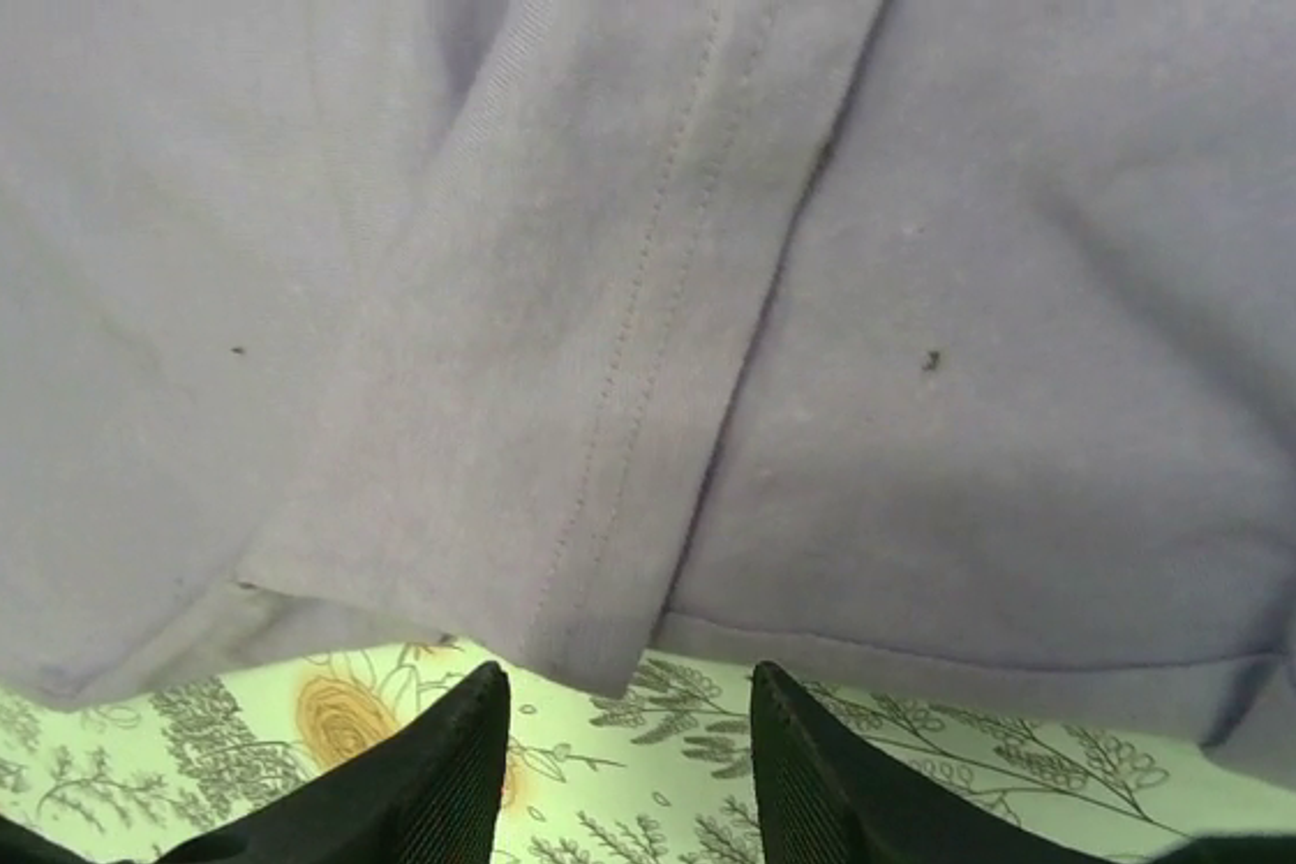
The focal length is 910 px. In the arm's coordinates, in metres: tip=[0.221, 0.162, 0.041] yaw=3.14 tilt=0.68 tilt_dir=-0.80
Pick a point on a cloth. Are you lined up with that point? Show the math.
Cloth: pixel (909, 347)
Spot straight below the gripper: (702, 615)
Gap right in the image: about 0.033 m
Gap up in the image: about 0.053 m
Image right, in the arm's axes = (cos(yaw), sin(yaw)) = (cos(3.14), sin(3.14)) = (-1.000, 0.002)
Image up, in the arm's axes = (-sin(yaw), cos(yaw)) = (-0.002, -1.000)
Move = gap right * image right + gap up * image up = 0.033 * (-1.000, 0.002) + 0.053 * (-0.002, -1.000) = (-0.033, -0.053) m
Goal = tip + move = (0.221, 0.162) + (-0.033, -0.053) = (0.188, 0.109) m
Distance to move = sqrt((-0.033)^2 + (-0.053)^2) = 0.062 m
Lined up (within 0.02 m)? 0.062 >= 0.02, so no
